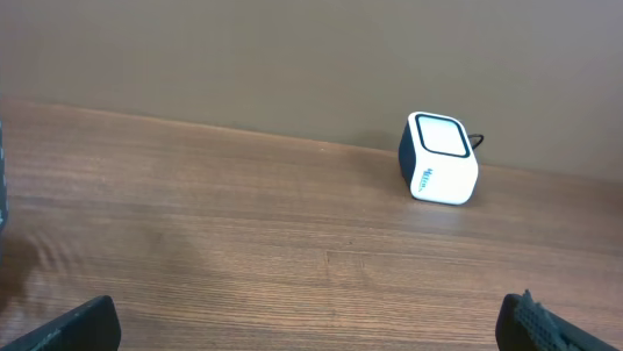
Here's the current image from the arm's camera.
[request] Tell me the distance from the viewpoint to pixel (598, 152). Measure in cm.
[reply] Approximately 70.0 cm
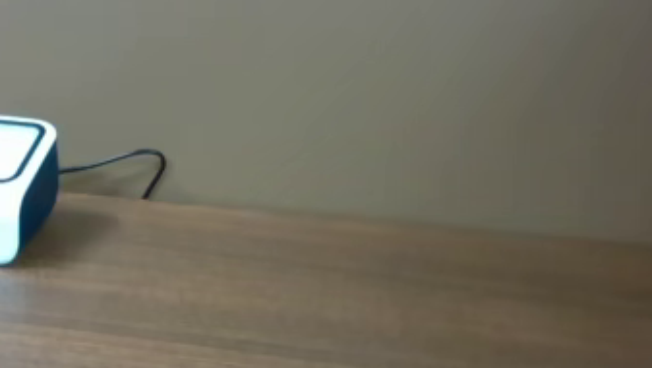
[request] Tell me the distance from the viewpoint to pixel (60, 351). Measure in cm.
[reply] Approximately 39.0 cm
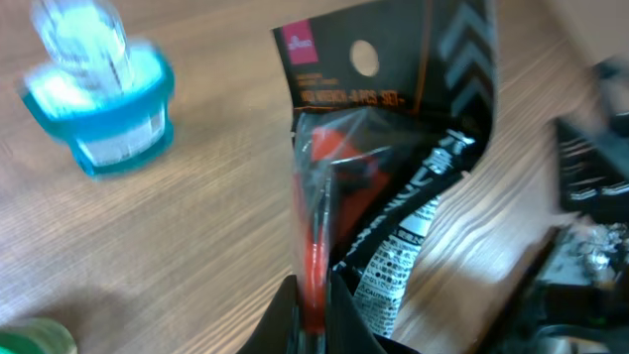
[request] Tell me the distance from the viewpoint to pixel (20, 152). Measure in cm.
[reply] Approximately 26.0 cm
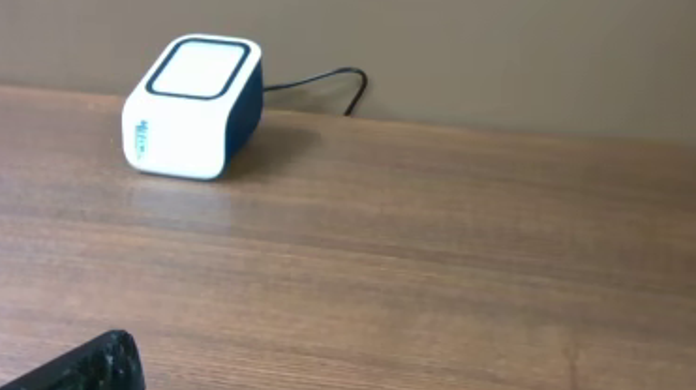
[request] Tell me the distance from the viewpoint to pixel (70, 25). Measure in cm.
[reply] Approximately 67.7 cm
